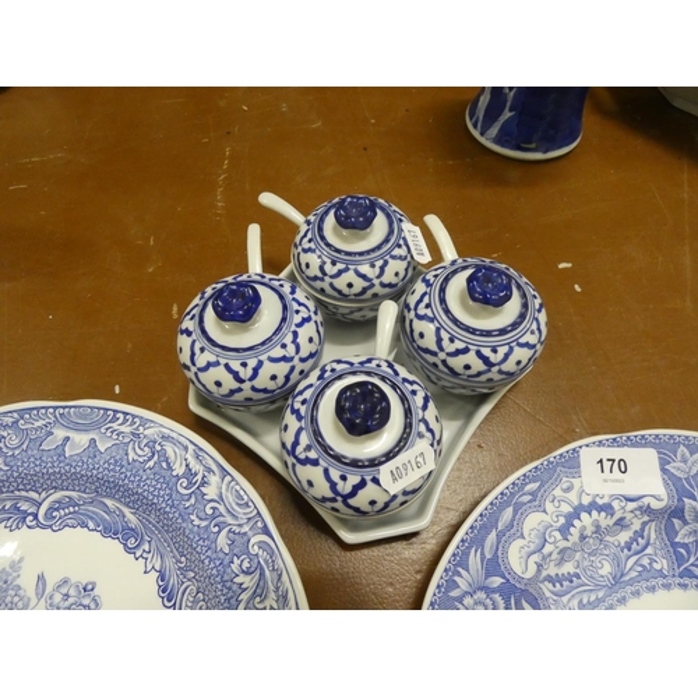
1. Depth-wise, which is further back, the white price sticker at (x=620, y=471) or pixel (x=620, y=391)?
pixel (x=620, y=391)
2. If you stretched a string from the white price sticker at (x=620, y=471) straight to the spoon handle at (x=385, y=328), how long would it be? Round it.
16 centimetres
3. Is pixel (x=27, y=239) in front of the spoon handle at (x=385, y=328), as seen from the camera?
no
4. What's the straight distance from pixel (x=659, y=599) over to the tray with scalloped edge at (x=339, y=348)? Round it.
24 centimetres
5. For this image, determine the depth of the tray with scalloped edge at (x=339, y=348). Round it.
48 centimetres
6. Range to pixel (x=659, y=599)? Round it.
44 centimetres
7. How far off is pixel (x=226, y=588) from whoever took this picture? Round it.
42 centimetres
